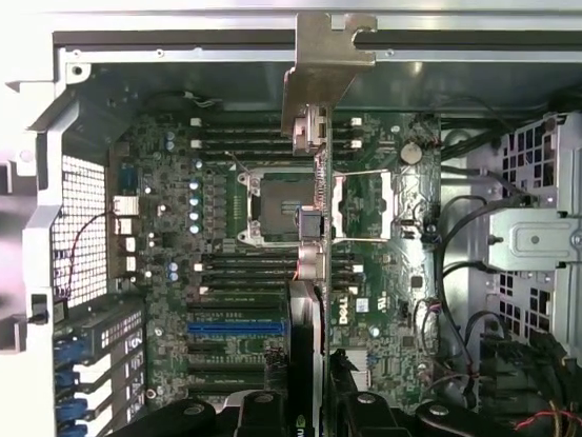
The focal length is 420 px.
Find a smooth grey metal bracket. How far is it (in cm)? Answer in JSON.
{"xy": [532, 238], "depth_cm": 31.6}
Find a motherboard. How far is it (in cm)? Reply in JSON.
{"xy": [220, 183], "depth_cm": 39.4}
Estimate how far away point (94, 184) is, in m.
0.339
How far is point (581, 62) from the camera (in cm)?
24.9
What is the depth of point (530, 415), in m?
0.329
